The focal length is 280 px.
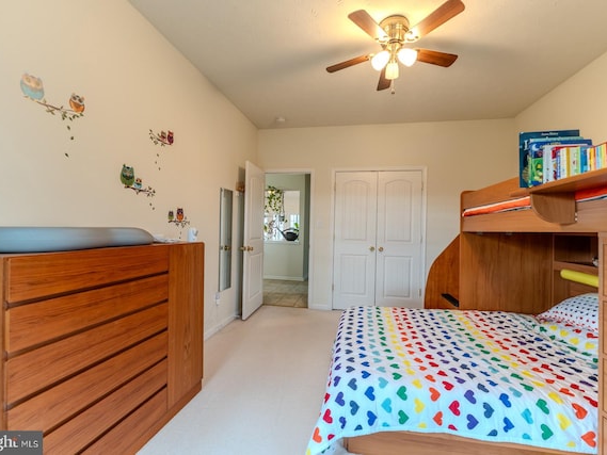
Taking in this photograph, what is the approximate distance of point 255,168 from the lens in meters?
3.54

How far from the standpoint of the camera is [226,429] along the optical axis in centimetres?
156

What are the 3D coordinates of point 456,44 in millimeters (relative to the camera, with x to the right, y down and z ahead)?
(1177, -1411, 2084)

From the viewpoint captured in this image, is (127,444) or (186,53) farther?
(186,53)

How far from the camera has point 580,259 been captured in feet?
7.34

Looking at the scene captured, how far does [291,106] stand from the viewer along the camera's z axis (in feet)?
10.6

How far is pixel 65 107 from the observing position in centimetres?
145

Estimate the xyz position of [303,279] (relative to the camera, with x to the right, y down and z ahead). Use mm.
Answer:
(13, 1134, 5975)

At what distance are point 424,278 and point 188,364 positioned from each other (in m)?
2.98

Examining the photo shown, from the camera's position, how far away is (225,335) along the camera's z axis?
2900 mm

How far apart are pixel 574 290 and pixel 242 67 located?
11.2 feet

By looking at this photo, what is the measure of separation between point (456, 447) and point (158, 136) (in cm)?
261

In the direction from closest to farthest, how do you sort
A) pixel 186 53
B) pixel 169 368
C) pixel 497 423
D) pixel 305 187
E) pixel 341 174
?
pixel 497 423
pixel 169 368
pixel 186 53
pixel 341 174
pixel 305 187

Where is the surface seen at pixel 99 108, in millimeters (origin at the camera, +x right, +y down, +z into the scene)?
(-1178, -693, 1629)

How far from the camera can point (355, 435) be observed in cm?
117

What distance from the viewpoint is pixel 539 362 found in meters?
1.41

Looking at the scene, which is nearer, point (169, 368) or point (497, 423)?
point (497, 423)

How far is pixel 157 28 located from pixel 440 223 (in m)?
3.56

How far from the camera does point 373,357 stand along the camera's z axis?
1444mm

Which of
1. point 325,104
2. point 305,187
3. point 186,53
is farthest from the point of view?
point 305,187

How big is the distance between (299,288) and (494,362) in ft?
13.2

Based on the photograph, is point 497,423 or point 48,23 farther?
point 48,23

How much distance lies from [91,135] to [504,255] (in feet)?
10.3
